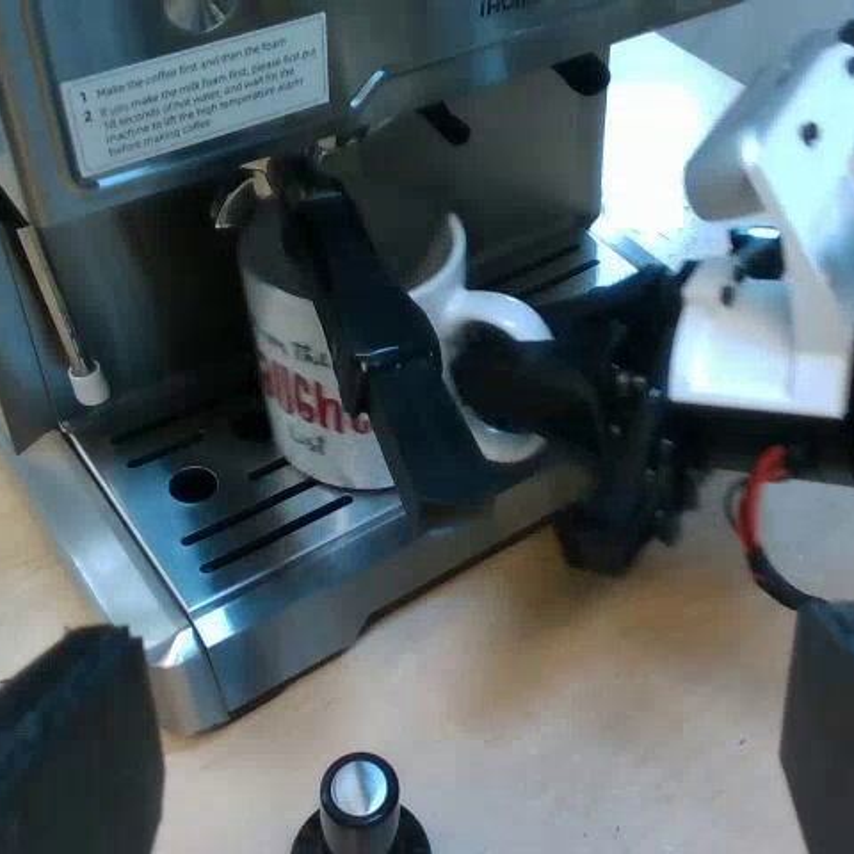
what is distance between the slotted steel drip tray located at (241, 536) and the thin steam wand located at (48, 294)
[centimeters]
about 11.2cm

Which one is more in the foreground, the white label located at (196, 89) or the pale wooden bench located at (572, 676)?
the white label

